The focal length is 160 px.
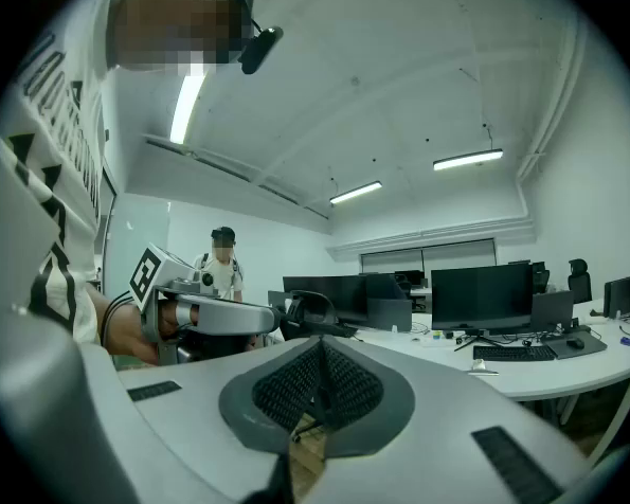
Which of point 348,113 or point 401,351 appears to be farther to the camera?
point 348,113

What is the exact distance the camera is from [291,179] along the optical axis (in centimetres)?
367.9

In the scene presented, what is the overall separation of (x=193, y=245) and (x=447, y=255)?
5.403m

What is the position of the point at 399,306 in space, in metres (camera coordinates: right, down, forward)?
(0.644, 0.414, 1.086)

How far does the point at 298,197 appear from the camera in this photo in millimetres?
4424

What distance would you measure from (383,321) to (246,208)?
330.7 cm

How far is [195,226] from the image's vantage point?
8.016 ft

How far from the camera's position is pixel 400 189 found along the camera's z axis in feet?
11.936

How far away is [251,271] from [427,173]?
4.331 metres

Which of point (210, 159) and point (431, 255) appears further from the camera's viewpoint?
point (431, 255)

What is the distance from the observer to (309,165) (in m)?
3.226

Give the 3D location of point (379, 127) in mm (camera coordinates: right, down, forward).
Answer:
(1047, -2084, 2169)

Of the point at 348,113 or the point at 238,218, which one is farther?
the point at 238,218

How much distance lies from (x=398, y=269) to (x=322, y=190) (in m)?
3.005

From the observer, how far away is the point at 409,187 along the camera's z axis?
3294 mm

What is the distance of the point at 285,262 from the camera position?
12.056 ft

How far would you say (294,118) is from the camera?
2118mm

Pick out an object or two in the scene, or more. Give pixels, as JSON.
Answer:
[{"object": "keyboard", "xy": [515, 353]}, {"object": "clip", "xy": [482, 367]}]
